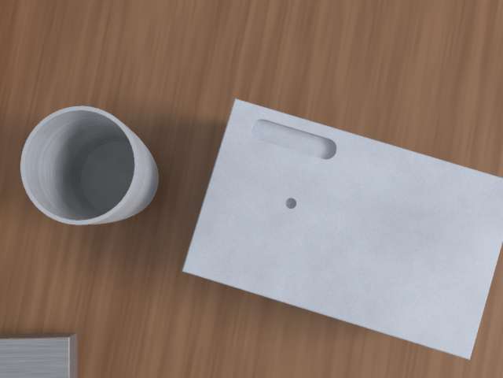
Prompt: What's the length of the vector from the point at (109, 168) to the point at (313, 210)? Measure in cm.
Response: 14 cm.

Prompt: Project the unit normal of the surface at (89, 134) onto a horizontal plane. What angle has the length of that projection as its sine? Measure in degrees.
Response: 86 deg.

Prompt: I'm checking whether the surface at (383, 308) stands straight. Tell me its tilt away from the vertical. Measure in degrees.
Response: 90 deg.

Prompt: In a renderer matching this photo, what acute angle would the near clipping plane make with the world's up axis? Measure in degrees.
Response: 86 deg.

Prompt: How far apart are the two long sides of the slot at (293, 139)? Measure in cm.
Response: 1 cm.

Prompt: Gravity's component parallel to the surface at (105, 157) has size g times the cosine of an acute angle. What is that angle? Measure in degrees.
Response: 90 deg.

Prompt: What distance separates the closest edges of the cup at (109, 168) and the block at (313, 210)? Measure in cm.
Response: 3 cm.

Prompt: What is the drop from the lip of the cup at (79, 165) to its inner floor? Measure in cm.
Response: 8 cm.

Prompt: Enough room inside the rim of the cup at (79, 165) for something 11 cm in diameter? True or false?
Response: False.

